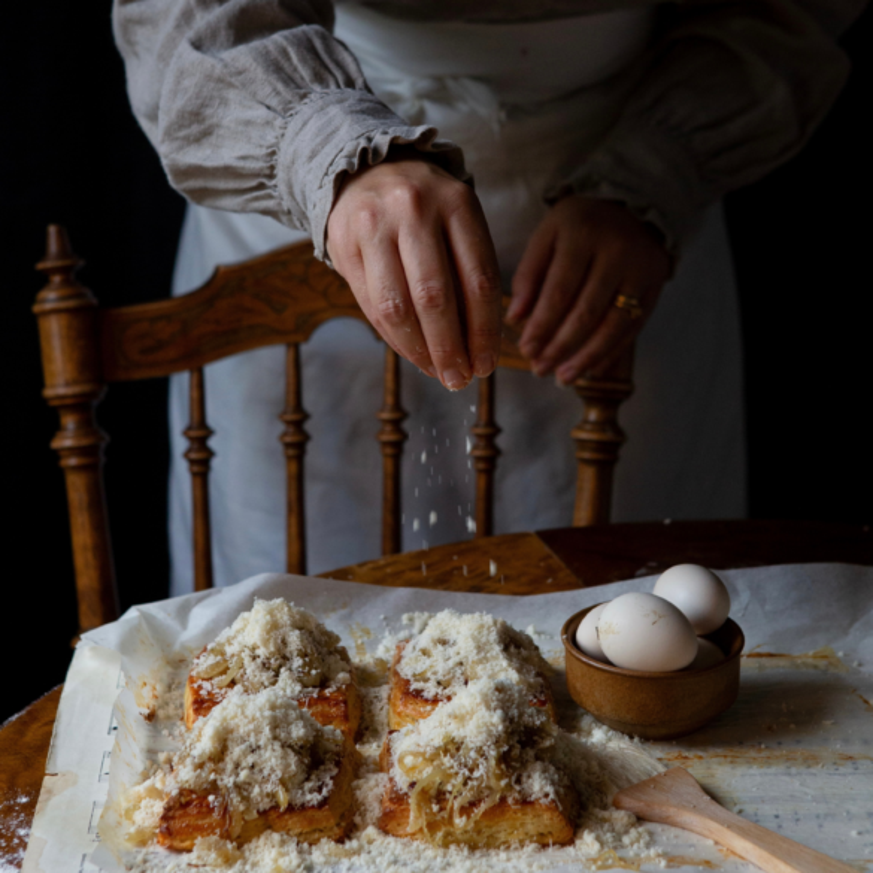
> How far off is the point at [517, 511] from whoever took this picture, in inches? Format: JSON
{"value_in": 56.3}
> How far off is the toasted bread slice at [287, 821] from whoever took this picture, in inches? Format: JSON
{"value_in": 29.9}
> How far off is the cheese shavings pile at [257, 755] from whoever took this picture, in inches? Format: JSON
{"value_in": 30.3}
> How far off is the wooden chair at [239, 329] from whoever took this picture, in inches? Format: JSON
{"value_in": 47.1}
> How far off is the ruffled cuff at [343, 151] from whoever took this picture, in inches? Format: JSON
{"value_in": 34.5}
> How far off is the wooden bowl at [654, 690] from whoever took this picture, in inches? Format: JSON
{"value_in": 32.8}
